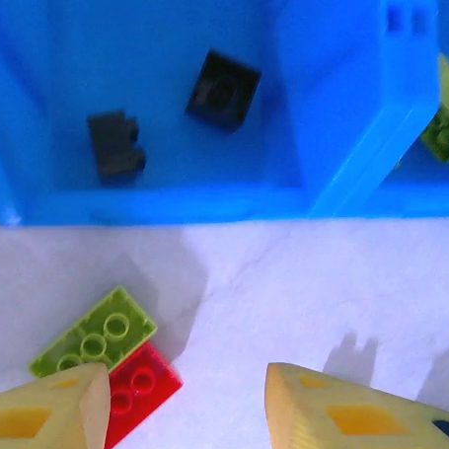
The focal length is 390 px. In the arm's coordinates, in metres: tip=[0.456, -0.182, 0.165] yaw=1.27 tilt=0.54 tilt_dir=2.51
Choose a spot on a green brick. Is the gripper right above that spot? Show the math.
Green brick: pixel (93, 334)
Going straight down, the gripper lands at: (144, 315)
Gap right in the image ≈ -0.027 m
Gap up in the image ≈ -0.010 m
Image right, in the arm's axes = (cos(yaw), sin(yaw)) = (cos(1.27), sin(1.27)) = (0.296, 0.955)
Image up, in the arm's axes = (-sin(yaw), cos(yaw)) = (-0.955, 0.296)
Move = gap right × image right + gap up × image up = -0.027 × (0.296, 0.955) + (-0.010) × (-0.955, 0.296) = (0.002, -0.029) m
Goal = tip + move = (0.456, -0.182) + (0.002, -0.029) = (0.458, -0.211) m
Distance to move = √(0.002² + (-0.029)²) = 0.029 m
Lined up (within 0.02 m)? 0.029 ≥ 0.02, so no
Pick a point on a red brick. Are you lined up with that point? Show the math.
Red brick: pixel (138, 389)
Going straight down, the gripper lands at: (144, 315)
Gap right in the image ≈ -0.003 m
Gap up in the image ≈ -0.040 m
Image right, in the arm's axes = (cos(yaw), sin(yaw)) = (cos(1.27), sin(1.27)) = (0.296, 0.955)
Image up, in the arm's axes = (-sin(yaw), cos(yaw)) = (-0.955, 0.296)
Move = gap right × image right + gap up × image up = -0.003 × (0.296, 0.955) + (-0.040) × (-0.955, 0.296) = (0.037, -0.015) m
Goal = tip + move = (0.456, -0.182) + (0.037, -0.015) = (0.493, -0.197) m
Distance to move = √(0.037² + (-0.015)²) = 0.040 m
Lined up (within 0.02 m)? 0.040 ≥ 0.02, so no
